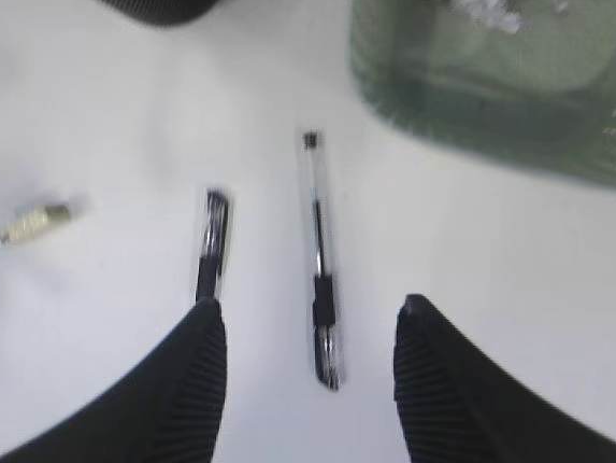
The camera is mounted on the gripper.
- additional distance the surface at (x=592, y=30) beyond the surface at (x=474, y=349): 6.7 in
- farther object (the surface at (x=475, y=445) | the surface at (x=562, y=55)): the surface at (x=562, y=55)
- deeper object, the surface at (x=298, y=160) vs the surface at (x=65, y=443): the surface at (x=298, y=160)
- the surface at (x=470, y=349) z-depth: 3.7 in
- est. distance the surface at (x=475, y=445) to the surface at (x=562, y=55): 10.0 in
